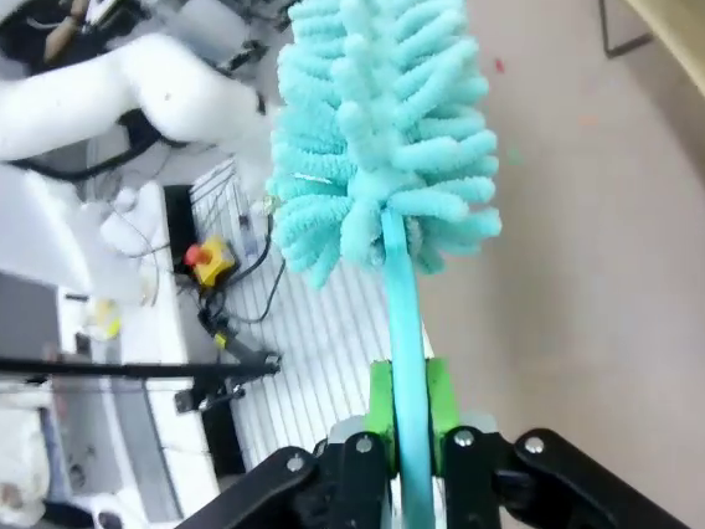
[INFO] pixel column 233, row 363 depth: 89.7cm
[INFO] farther target (pixel column 559, row 18, pixel column 334, row 179): Pixel column 559, row 18
[INFO] depth to pixel column 404, row 487: 11.1cm
[INFO] pixel column 251, row 520 distance from lens: 8.5cm
